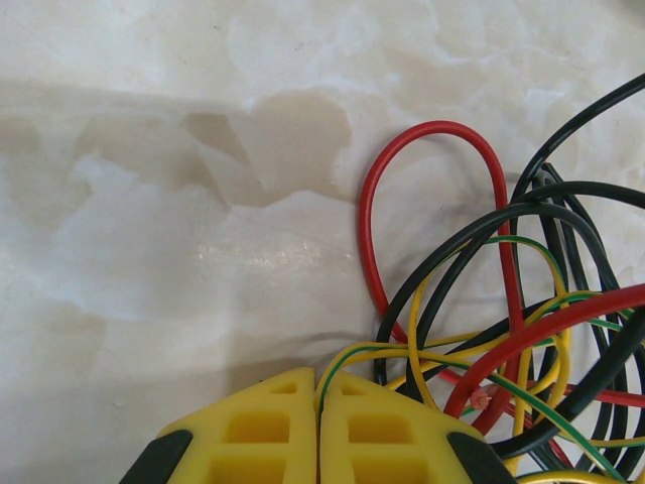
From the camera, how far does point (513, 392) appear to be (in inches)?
3.04

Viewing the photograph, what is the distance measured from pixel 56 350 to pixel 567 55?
17.6 cm

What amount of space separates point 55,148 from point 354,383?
74 mm

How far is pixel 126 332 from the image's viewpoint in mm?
79

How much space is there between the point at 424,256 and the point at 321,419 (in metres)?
0.059

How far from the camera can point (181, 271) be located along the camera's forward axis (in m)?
0.083

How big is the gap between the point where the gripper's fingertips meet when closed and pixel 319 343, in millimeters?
11

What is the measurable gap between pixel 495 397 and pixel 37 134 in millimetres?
105

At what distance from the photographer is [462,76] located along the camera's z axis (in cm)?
11.7

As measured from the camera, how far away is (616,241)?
156 mm

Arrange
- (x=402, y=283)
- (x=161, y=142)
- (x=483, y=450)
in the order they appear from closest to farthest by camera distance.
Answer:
(x=483, y=450) → (x=161, y=142) → (x=402, y=283)

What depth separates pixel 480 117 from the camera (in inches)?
4.75

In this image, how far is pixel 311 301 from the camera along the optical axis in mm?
97

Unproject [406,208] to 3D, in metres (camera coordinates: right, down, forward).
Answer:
(0.025, -0.010, 0.109)

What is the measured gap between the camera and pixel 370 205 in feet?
0.331

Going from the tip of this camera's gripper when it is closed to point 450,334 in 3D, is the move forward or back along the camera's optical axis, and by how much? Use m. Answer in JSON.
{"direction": "forward", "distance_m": 0.024}

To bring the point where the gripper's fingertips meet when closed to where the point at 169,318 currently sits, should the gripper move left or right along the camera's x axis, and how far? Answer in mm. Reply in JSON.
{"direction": "left", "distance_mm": 31}

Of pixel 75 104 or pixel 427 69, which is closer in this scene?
pixel 75 104

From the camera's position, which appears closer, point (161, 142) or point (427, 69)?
point (161, 142)

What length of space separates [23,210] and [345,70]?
3.01 inches

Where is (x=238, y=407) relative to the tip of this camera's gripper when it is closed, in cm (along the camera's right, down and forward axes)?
(-1.5, -0.5, -2.1)

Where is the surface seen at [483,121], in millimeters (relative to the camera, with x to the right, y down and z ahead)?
(51, -38, 121)

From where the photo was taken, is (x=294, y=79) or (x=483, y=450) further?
(x=294, y=79)

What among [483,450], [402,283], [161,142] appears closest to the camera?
[483,450]

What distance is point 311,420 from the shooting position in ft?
0.223

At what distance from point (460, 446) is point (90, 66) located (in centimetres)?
9.3

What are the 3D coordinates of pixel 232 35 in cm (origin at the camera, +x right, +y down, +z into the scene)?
(-1.8, -4.6, 8.7)
